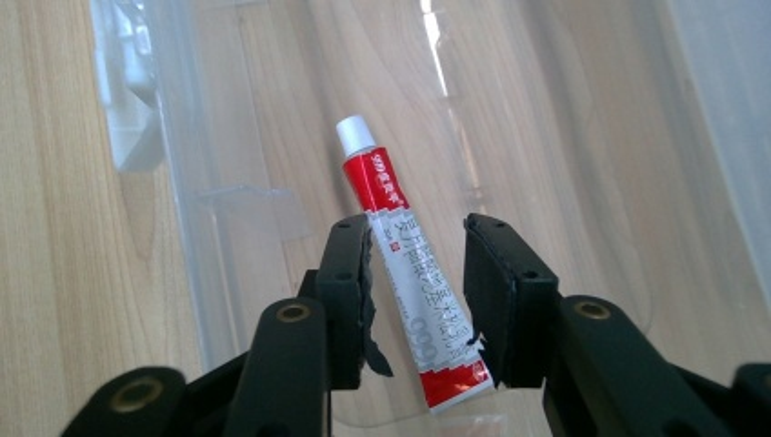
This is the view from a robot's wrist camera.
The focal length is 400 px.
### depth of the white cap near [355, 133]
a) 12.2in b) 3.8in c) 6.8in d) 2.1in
c)

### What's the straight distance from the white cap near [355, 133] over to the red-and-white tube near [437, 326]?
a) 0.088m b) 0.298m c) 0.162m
a)

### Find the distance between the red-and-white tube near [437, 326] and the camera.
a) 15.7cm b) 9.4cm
a)

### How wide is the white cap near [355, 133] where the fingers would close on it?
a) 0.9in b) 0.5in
b)

